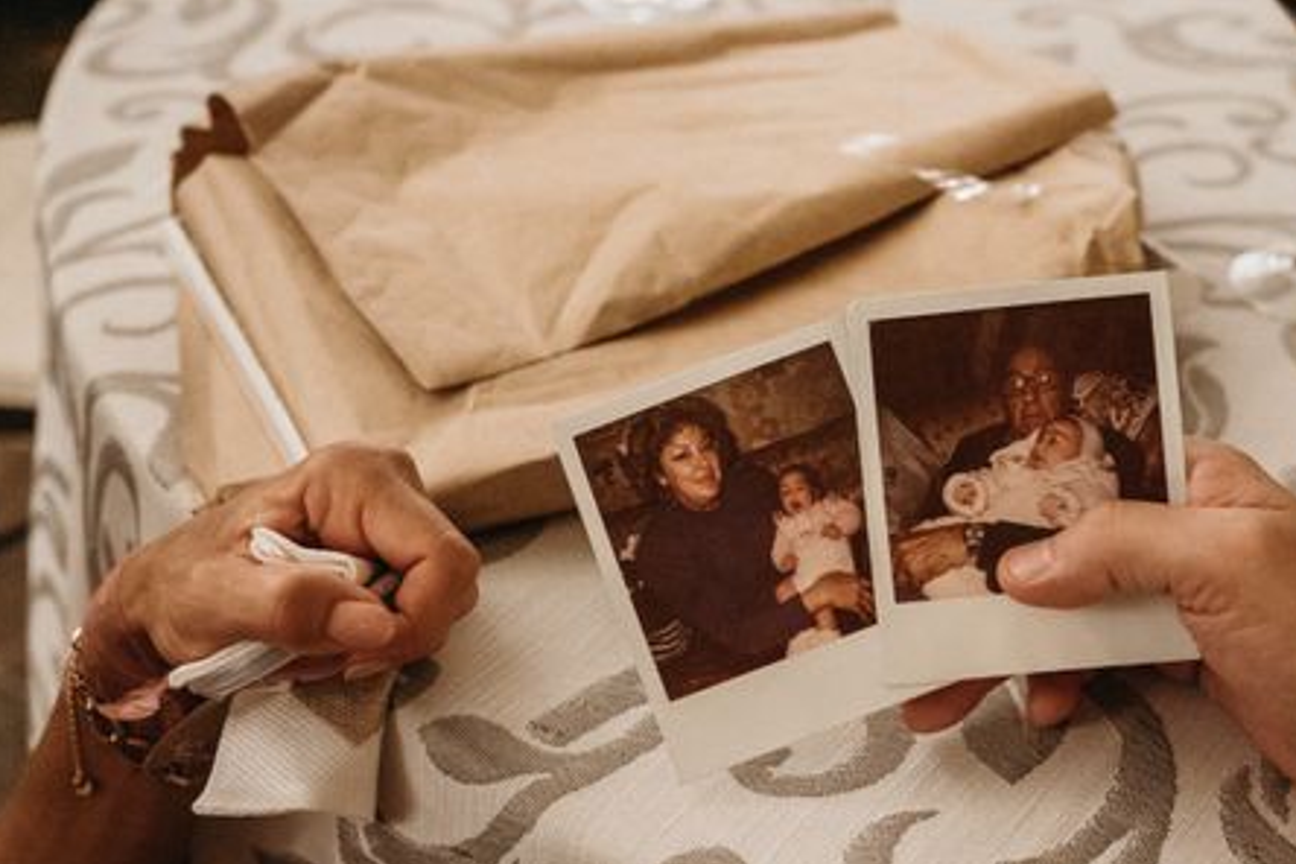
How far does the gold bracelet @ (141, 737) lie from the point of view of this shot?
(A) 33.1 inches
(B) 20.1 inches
(A) 33.1 inches
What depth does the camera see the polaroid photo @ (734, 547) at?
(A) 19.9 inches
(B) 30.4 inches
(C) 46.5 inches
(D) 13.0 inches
(B) 30.4 inches
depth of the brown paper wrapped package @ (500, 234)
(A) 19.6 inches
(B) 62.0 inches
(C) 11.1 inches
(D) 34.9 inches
(D) 34.9 inches
